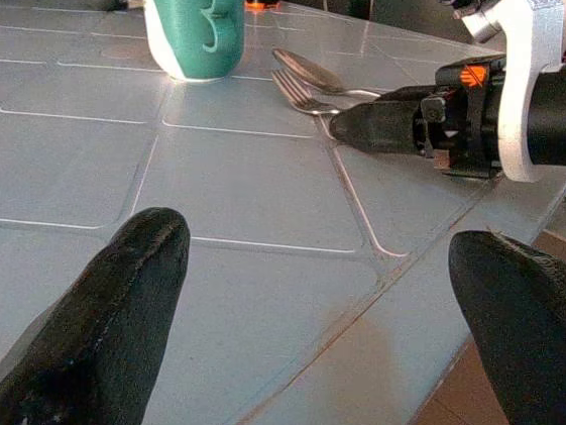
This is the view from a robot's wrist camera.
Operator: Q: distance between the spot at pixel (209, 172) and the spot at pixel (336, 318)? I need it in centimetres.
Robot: About 11.1 centimetres apart.
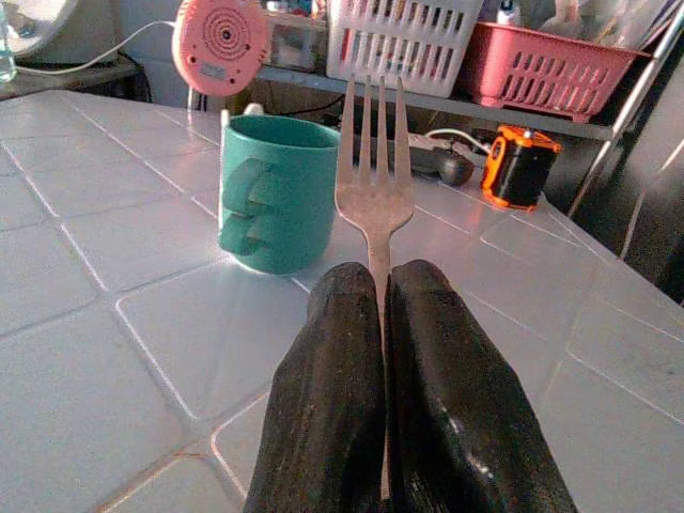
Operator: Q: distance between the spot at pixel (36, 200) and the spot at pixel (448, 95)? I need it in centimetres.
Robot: About 59.3 centimetres apart.
